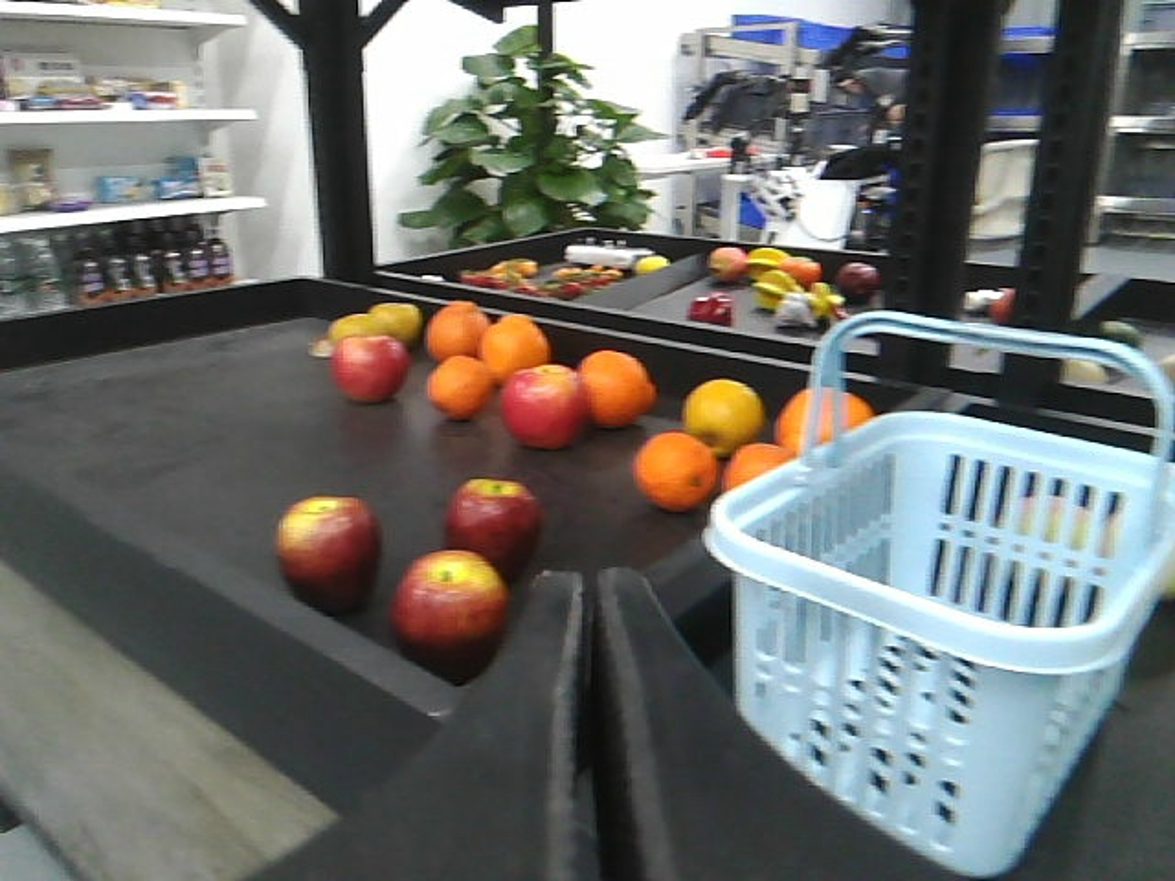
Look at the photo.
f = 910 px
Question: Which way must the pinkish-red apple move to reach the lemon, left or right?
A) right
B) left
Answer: A

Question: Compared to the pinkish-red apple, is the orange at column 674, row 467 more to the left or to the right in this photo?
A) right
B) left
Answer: A

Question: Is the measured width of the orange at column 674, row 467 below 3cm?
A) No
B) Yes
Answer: A

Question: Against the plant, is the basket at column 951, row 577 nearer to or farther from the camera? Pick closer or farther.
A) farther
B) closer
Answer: B

